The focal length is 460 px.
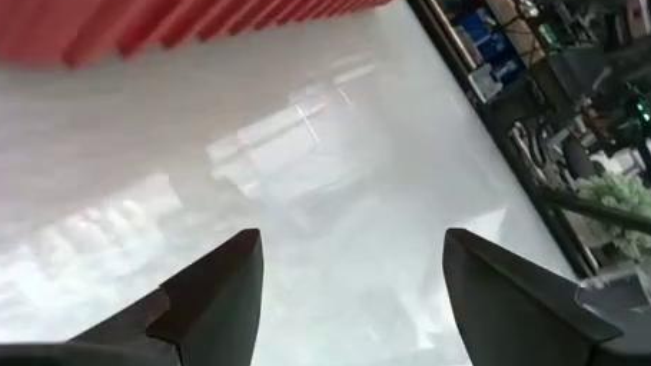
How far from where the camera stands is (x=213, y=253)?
9.2cm

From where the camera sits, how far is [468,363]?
422mm

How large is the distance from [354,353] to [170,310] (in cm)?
26.5

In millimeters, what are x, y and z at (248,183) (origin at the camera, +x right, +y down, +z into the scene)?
(-51, 0, 304)

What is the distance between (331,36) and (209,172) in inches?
10.96

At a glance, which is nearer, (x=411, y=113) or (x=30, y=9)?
(x=30, y=9)

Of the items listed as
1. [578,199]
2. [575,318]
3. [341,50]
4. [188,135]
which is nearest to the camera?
[575,318]

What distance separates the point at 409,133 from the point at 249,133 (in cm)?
27.1

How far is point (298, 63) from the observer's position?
422 millimetres

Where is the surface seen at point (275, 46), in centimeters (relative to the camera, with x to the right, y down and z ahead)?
(-4.5, -12.1, 40.6)

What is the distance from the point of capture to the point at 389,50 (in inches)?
24.76

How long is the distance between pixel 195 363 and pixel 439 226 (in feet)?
1.51

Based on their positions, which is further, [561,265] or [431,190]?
[561,265]

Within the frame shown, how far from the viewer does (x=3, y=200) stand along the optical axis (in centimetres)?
18.7

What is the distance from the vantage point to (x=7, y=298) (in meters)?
0.17

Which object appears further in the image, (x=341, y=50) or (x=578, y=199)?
(x=578, y=199)

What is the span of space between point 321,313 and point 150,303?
0.24 m

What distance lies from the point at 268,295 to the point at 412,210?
23.1 cm

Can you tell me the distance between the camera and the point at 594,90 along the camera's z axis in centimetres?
66.6

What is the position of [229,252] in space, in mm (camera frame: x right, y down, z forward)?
(-19, 14, 93)

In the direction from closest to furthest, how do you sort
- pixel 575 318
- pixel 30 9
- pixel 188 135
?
pixel 575 318, pixel 30 9, pixel 188 135

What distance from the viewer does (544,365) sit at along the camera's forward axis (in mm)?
70

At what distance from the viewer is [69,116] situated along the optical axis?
0.23 metres
